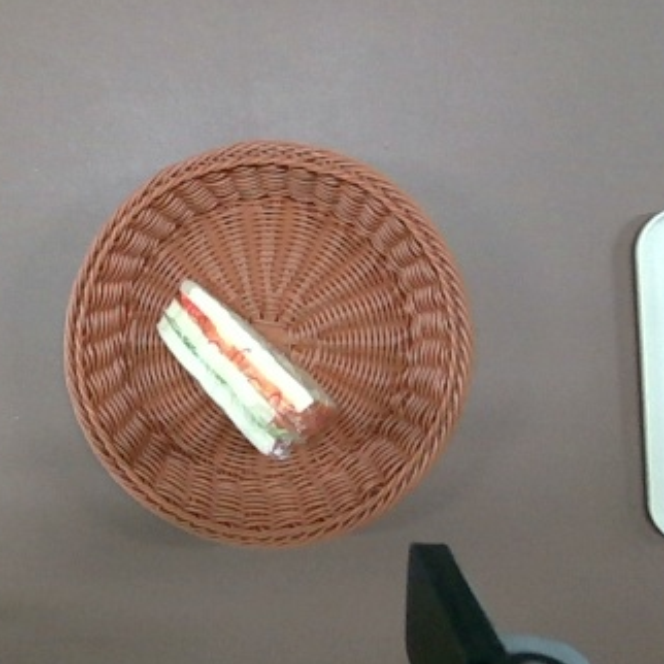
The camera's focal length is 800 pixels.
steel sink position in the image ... Not found
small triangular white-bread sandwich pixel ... (240, 363)
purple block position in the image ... Not found
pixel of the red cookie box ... Not found
